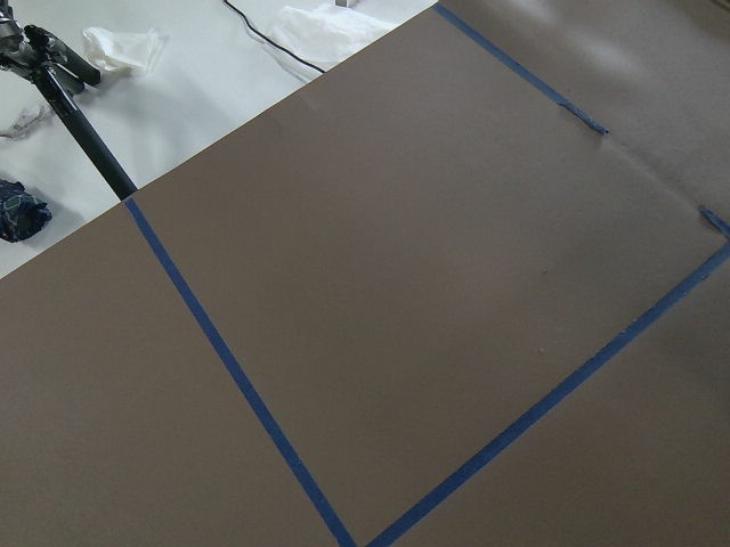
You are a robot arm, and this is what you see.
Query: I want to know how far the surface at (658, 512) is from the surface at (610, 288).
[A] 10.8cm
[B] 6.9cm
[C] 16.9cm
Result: C
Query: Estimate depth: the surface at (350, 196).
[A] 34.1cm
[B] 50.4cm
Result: B
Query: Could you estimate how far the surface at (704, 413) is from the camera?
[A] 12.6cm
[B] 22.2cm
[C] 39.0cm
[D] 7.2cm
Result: C
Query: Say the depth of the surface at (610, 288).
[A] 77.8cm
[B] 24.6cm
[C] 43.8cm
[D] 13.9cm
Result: C
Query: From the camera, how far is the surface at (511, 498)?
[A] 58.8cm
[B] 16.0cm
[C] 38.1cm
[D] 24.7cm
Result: C
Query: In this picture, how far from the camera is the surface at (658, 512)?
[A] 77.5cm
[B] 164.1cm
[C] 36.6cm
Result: C
